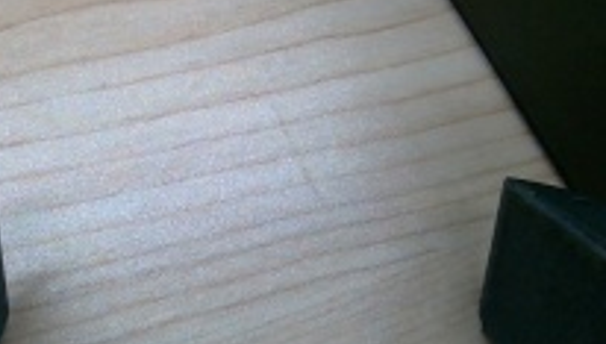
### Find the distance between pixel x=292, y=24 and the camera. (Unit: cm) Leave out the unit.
13.1

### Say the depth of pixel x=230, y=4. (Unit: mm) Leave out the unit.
132

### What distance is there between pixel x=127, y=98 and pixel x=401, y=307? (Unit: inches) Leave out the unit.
2.4

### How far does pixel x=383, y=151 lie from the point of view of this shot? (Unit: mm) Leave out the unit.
119

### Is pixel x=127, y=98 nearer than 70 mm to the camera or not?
no

